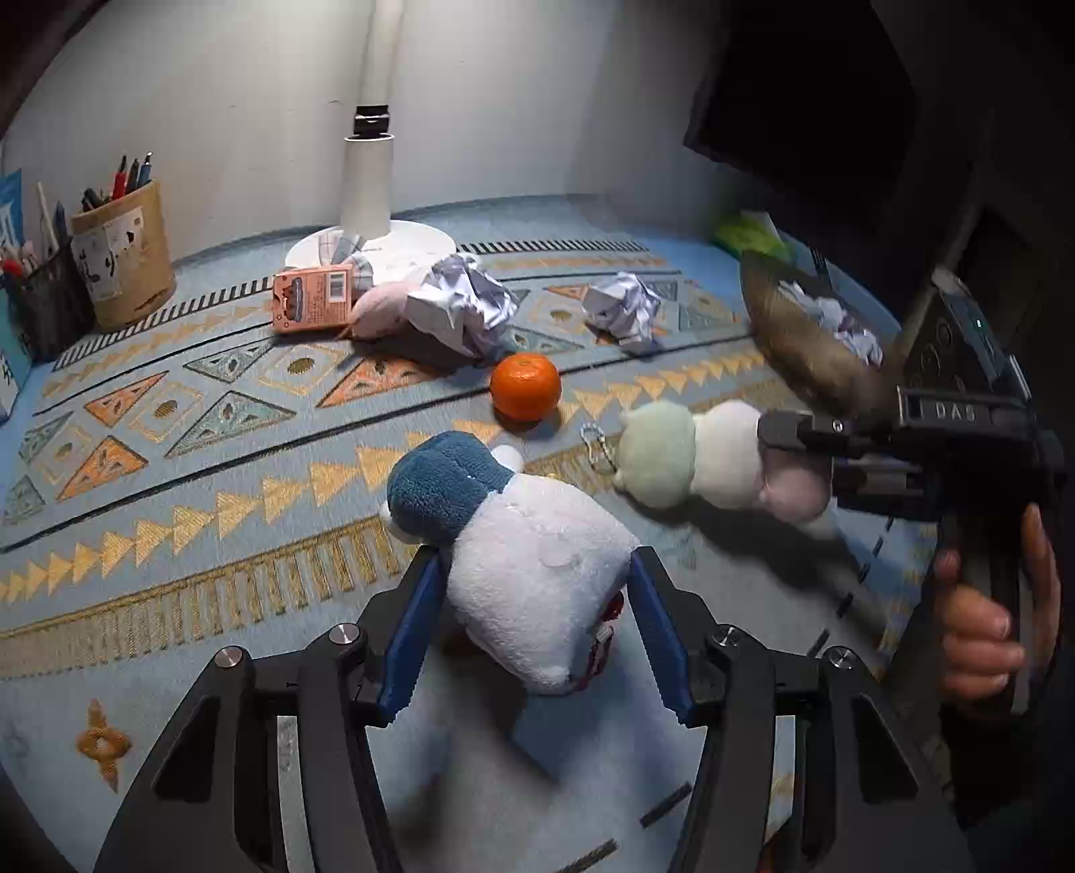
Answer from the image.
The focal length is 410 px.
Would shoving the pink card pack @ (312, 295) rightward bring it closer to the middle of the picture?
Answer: Yes.
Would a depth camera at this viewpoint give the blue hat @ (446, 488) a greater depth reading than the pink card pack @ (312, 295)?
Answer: No.
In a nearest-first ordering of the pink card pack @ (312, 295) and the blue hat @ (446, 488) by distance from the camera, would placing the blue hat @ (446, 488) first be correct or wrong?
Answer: Correct.
